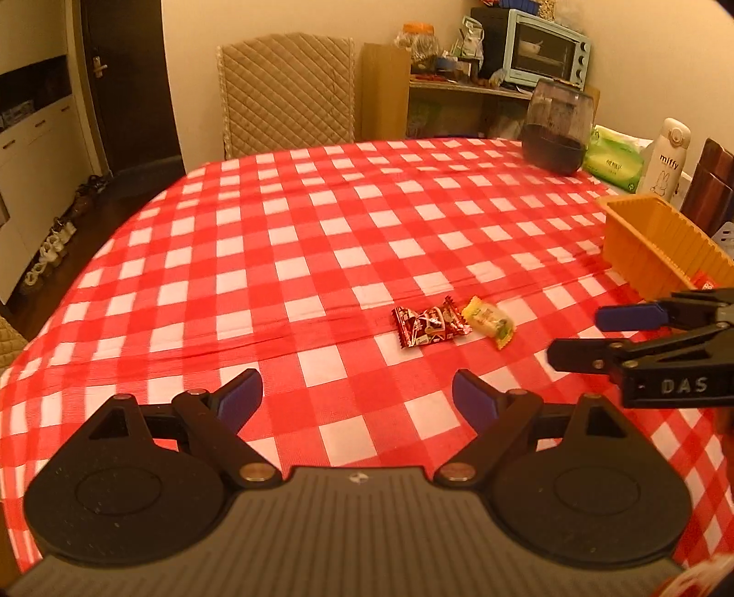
Please tell me the depth of point (x=248, y=79) as seen from the camera.

33.4 inches.

Please identify which of point (x=86, y=281) and point (x=625, y=367) is nearest the camera.

Point (x=625, y=367).

Would point (x=329, y=185) be more than 29 inches from the camera in this shot?

No.

distance from camera to point (x=397, y=20)?

39.1 inches.

